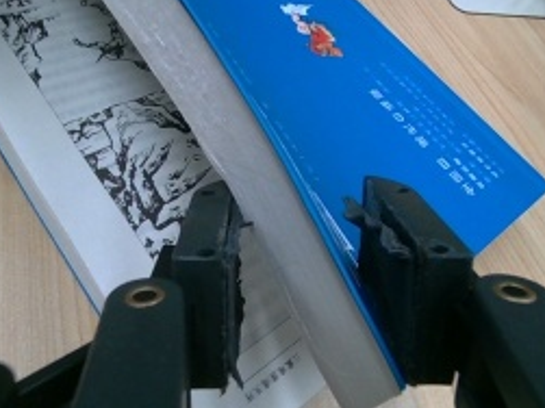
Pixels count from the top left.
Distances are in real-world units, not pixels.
**Question:** The spot at (118, 92) to the spot at (454, 365), how far?
**Answer:** That's roughly 155 mm.

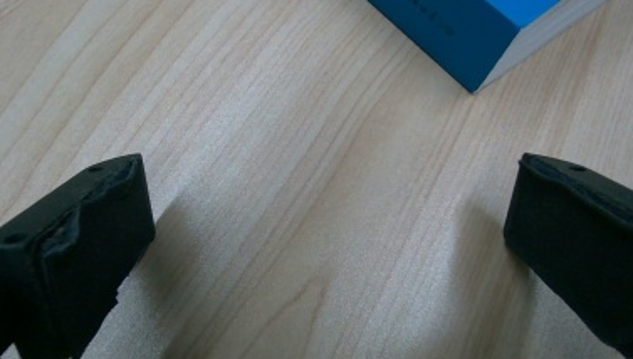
**Question:** The spot at (445, 4) to the spot at (457, 76), how far?
**Answer:** That's roughly 23 mm.

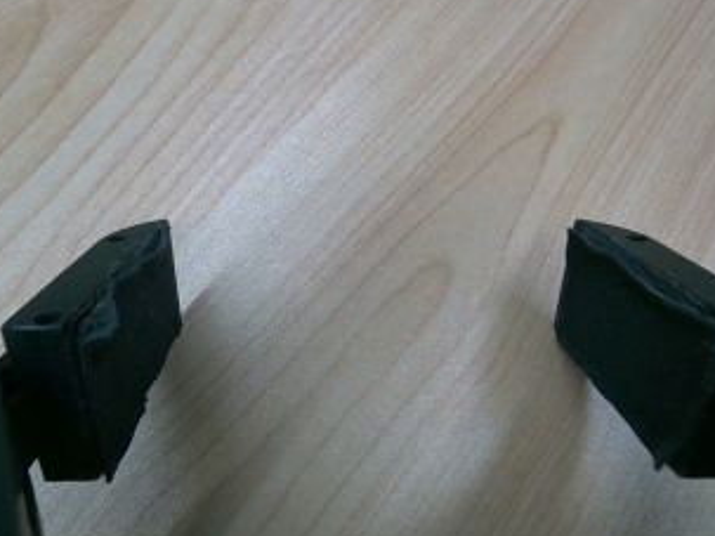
**Question:** The spot at (586, 343) to the spot at (97, 341), how far?
**Answer:** That's roughly 75 mm.

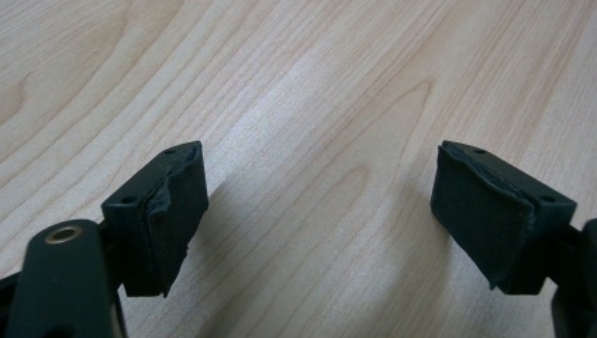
**Question:** The spot at (242, 20) to the spot at (233, 78), how far?
**Answer:** That's roughly 33 mm.

